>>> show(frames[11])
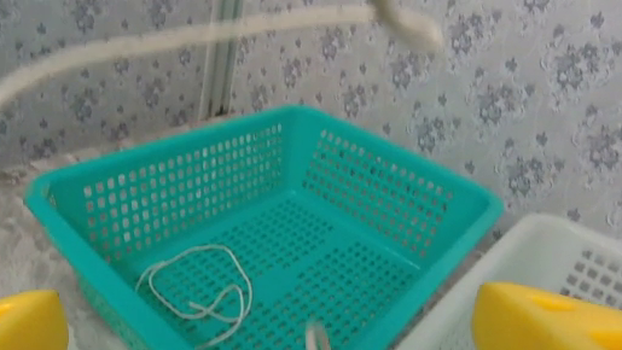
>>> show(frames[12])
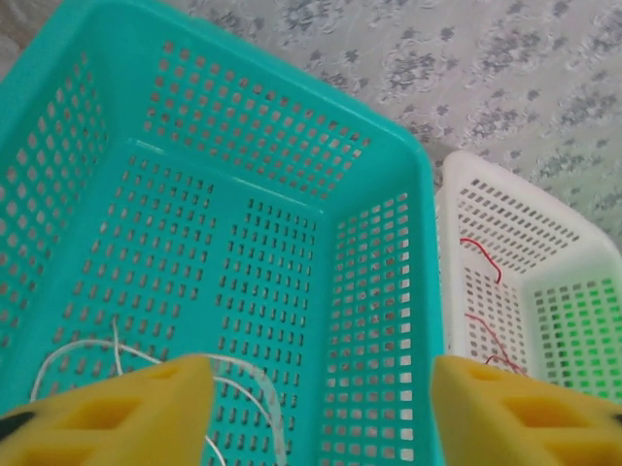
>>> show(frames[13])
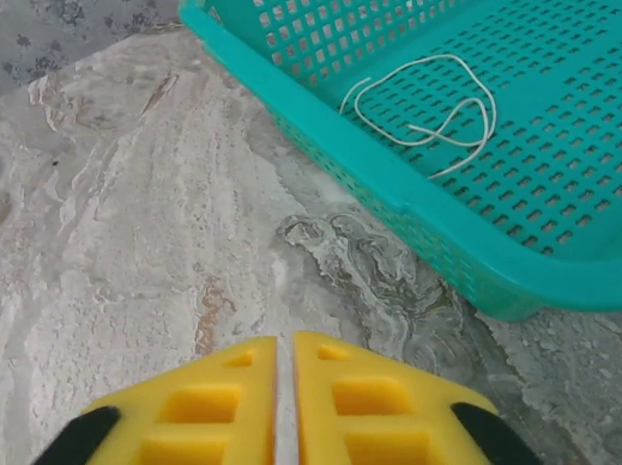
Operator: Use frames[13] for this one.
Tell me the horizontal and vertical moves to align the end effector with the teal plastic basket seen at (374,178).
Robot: 3.0 cm right and 0.6 cm up
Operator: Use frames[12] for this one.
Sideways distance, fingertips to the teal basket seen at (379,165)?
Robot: 4.9 cm right
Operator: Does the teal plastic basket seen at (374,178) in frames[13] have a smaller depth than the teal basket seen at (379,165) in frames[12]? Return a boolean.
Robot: true
